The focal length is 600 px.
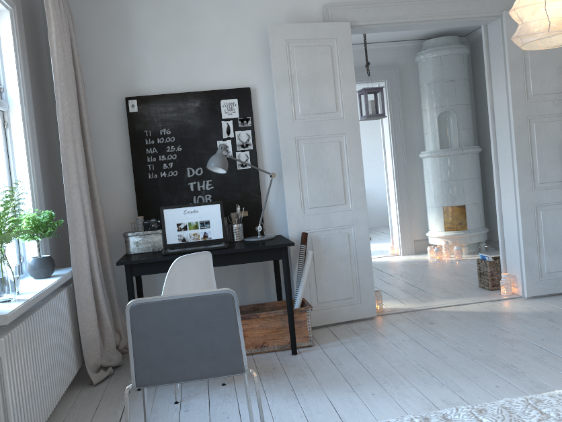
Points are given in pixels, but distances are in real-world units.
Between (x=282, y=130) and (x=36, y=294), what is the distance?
2276mm

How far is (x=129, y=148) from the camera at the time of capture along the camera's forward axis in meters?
4.52

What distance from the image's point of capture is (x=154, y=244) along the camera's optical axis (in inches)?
166

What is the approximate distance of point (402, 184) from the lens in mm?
7933

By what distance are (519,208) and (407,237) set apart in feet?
10.2

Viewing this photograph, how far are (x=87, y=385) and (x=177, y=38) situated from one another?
102 inches

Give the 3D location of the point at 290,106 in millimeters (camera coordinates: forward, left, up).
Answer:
(4525, -74, 792)

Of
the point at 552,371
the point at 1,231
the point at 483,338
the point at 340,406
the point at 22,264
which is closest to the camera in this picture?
the point at 1,231

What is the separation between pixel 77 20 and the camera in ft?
14.5

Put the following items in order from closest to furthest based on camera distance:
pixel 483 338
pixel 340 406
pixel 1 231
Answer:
pixel 1 231, pixel 340 406, pixel 483 338

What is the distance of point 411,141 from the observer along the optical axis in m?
7.99

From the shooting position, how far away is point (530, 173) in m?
4.90

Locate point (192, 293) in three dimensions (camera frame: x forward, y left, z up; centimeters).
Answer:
(225, 33, -31)

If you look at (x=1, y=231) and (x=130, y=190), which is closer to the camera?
(x=1, y=231)

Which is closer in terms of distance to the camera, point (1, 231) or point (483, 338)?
point (1, 231)

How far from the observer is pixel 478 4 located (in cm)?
483

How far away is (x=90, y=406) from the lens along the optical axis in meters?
3.40

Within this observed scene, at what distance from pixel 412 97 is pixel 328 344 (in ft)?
15.5

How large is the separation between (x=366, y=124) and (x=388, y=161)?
13.3 feet

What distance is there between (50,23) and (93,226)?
133 centimetres

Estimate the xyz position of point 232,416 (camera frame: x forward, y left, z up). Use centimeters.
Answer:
(306, 25, -105)

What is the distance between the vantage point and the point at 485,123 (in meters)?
7.85

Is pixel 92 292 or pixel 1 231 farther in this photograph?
pixel 92 292
